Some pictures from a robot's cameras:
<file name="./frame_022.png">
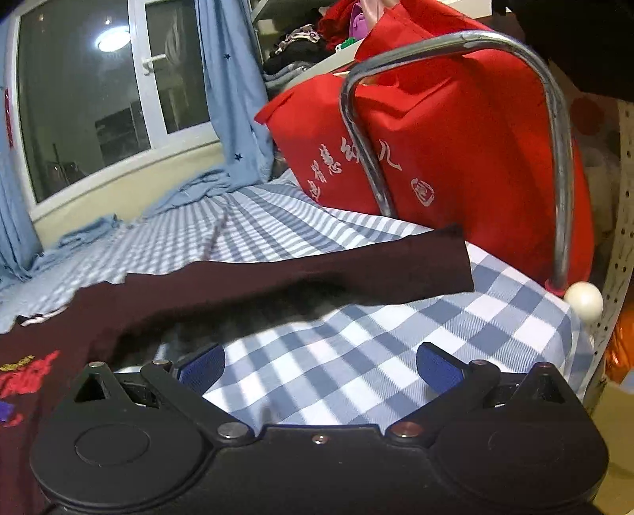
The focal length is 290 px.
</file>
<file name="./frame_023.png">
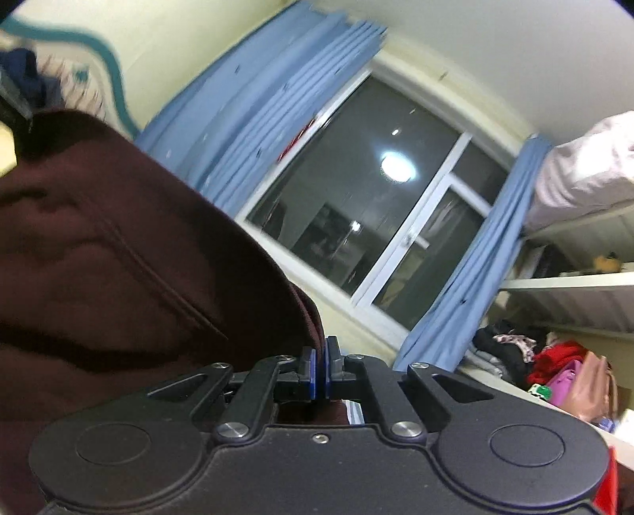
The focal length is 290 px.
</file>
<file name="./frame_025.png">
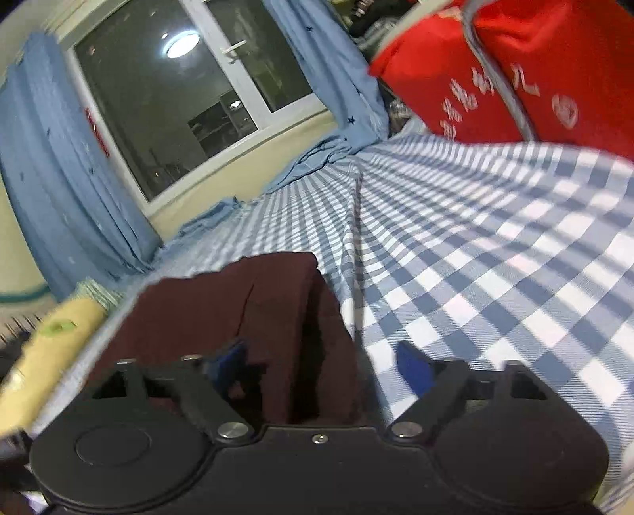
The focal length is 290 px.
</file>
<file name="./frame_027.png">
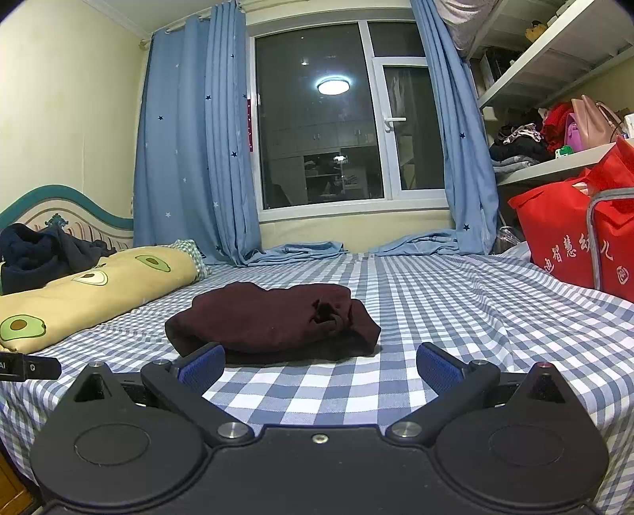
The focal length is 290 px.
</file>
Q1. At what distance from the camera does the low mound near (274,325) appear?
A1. I'd estimate 39.2 cm.

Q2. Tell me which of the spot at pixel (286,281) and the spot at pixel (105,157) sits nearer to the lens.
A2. The spot at pixel (286,281) is closer.

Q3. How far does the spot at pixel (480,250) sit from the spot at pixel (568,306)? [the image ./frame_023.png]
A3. It's about 52.6 cm.

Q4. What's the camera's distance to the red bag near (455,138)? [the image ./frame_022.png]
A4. Maybe 22.9 cm.

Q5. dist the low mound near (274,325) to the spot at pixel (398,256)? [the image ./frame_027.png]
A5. Best guess: 106.2 cm.

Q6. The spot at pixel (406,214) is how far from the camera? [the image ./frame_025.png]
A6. Depth: 34.4 cm.

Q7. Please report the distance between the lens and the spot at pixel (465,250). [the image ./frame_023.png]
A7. Depth: 159.5 cm.

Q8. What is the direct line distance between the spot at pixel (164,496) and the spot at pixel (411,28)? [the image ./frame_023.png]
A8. Roughly 222.5 cm in a straight line.

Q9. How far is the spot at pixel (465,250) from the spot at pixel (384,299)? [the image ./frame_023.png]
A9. It comes to 57.8 cm.

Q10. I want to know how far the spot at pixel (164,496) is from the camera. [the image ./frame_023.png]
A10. 3.3 cm or so.

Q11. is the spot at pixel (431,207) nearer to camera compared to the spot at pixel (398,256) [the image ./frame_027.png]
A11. No.

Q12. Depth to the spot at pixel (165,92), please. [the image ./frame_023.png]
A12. Roughly 141.3 cm from the viewpoint.

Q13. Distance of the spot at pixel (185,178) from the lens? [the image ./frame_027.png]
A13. Around 163.0 cm.

